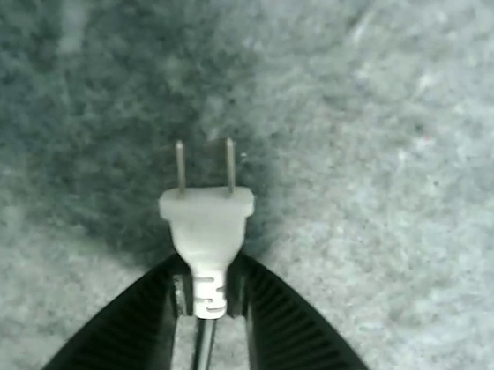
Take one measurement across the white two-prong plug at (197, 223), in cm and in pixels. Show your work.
True size ≈ 2.3 cm
Endpoints: (159, 213), (243, 236)
Size in the image = √((243 - 159)² + (236 - 213)²) = 87 px
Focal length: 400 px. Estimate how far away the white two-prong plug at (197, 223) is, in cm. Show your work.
Depth = focal length × true size / size in the image = 400 × 2.3 / 87 = 10.6 cm
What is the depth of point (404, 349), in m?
0.13
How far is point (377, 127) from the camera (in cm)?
10.5
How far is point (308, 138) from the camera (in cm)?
10.5
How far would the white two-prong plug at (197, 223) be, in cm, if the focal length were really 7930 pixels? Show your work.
Depth = focal length × true size / size in the image = 7930 × 2.3 / 87 = 209.6 cm
